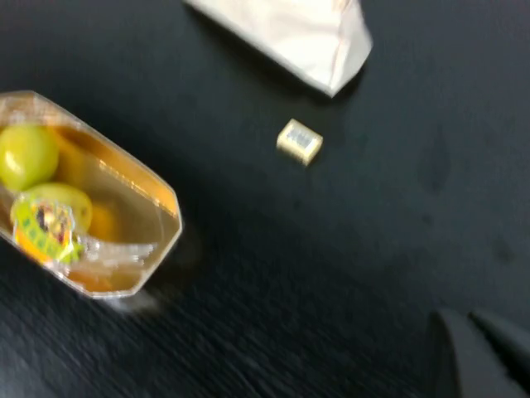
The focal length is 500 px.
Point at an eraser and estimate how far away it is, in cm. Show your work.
Position in the image: (299, 141)
Opposite edges: (281, 131), (316, 153)
Apparent span = √((316 - 281)² + (153 - 131)²) = 41 px
Real span ≈ 3.7 cm
Depth = focal length × real span / apparent span = 500 × 3.7 / 41 = 45.1 cm
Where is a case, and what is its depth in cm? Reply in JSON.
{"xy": [297, 34], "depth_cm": 45.2}
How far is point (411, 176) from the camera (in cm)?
43.8
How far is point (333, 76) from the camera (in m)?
0.45
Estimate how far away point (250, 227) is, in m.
0.42
